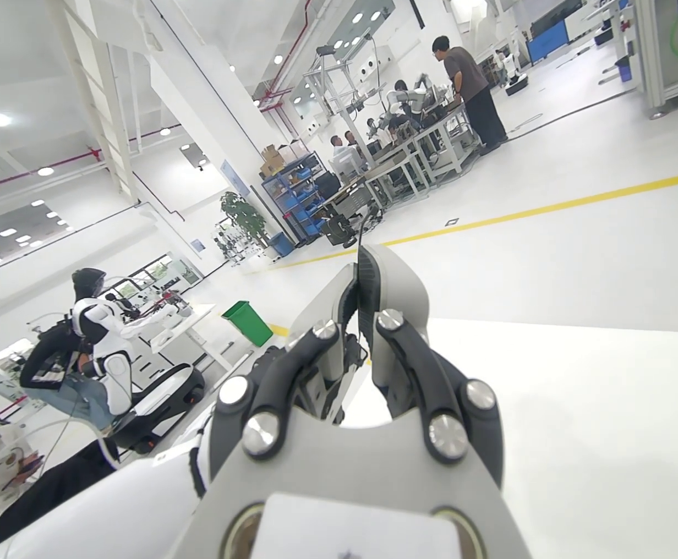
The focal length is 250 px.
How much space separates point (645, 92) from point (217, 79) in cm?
589.4

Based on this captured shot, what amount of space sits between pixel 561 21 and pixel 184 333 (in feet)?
26.826

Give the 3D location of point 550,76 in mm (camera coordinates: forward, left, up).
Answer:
(4394, -4342, 4184)

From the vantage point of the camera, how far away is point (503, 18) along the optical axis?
4.295 meters

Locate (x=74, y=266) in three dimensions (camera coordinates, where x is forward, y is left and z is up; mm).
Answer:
(6167, 6080, 352)

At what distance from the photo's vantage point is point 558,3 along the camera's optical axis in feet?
12.872

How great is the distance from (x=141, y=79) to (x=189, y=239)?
11.581 feet

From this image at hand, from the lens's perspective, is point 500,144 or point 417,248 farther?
point 500,144

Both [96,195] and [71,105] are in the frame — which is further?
[96,195]

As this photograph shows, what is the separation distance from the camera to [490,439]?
62 mm

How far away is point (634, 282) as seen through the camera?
3.261 ft

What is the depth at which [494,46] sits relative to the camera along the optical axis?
14.520 ft

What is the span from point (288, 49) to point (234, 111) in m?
3.006

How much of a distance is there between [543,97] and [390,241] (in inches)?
161.75

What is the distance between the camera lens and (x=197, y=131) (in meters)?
4.553

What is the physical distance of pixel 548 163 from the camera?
85.75 inches

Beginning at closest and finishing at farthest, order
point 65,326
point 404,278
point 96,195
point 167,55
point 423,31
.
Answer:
1. point 404,278
2. point 65,326
3. point 167,55
4. point 423,31
5. point 96,195

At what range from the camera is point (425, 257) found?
85.80 inches

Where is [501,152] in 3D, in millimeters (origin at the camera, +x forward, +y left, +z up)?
(3090, -2260, 1765)

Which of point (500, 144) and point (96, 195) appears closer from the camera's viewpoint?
point (500, 144)

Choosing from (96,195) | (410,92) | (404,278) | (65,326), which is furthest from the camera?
(96,195)

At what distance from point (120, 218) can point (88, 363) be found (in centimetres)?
607.8

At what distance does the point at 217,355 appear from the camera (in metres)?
2.657
